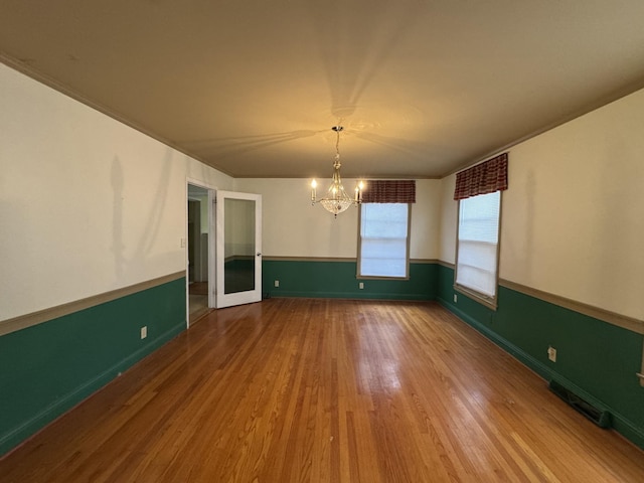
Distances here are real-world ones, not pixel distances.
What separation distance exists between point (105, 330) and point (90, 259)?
655mm

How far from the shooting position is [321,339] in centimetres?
351

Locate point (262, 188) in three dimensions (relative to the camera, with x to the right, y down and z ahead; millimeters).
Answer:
(-1179, -1040, 5566)

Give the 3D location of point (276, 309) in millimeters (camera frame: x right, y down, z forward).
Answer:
(-778, 1154, 4805)

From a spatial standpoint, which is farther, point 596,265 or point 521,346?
point 521,346

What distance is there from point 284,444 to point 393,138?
9.66ft

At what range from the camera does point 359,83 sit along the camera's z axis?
1924mm

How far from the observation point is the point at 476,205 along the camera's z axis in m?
4.07

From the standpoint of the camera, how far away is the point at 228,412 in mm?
2115

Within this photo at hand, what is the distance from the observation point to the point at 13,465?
1.62m

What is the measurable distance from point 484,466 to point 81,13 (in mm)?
3186

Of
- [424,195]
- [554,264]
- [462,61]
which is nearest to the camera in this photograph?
[462,61]

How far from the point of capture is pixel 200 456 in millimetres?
1701

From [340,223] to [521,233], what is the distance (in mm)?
3065

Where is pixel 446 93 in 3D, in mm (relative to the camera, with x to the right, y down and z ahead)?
(902, -1077, 2053)

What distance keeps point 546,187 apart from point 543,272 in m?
0.81

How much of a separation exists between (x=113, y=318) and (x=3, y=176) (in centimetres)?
139

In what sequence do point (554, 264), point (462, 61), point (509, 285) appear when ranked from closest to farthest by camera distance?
point (462, 61)
point (554, 264)
point (509, 285)

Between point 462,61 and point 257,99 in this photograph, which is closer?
point 462,61

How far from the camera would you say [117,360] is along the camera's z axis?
8.52 ft

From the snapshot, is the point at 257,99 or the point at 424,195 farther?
the point at 424,195

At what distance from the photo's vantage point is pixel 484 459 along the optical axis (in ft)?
5.61

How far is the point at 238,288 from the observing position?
5.08 meters
